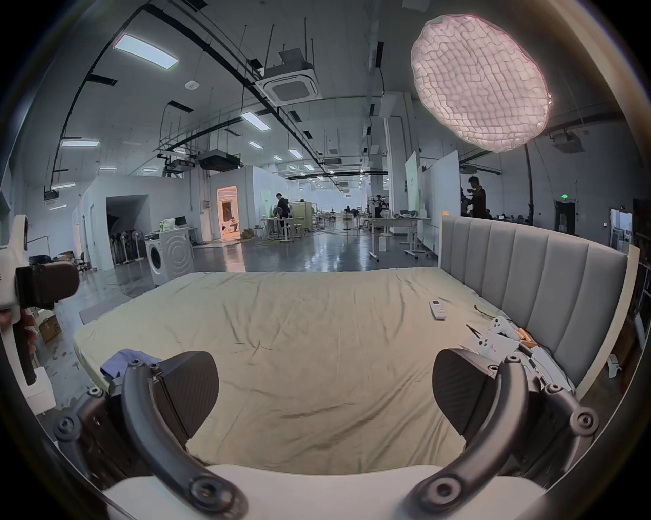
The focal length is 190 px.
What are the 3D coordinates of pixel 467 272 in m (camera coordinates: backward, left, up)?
(-0.816, -0.729, -0.063)

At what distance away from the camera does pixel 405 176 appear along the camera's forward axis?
5.471 m

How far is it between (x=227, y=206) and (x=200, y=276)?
7216 mm

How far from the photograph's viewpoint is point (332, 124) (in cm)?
681.0

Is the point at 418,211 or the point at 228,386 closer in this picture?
the point at 228,386

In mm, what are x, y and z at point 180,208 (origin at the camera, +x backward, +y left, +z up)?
(-6268, 5983, 2119)

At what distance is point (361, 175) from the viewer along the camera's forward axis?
7.242m

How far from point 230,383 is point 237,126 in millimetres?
8359

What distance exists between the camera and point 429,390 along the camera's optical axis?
1.082 ft

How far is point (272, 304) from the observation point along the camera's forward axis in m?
0.810

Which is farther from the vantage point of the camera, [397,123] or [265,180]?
[265,180]

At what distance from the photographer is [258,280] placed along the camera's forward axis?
114.4cm

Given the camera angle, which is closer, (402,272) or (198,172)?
(402,272)

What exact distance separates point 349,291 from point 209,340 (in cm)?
65.3

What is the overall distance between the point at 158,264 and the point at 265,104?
4.086 m

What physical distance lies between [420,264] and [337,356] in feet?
9.367

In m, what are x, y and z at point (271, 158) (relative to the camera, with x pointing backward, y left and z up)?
(-7.374, 2.330, 4.410)

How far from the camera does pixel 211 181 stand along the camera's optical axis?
22.925ft

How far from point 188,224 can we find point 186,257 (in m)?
5.676

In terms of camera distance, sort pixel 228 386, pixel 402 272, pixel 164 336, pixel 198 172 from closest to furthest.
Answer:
pixel 228 386 → pixel 164 336 → pixel 402 272 → pixel 198 172

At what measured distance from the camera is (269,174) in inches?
295.22

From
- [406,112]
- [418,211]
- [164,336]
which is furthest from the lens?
[406,112]

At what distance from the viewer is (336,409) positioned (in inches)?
12.63
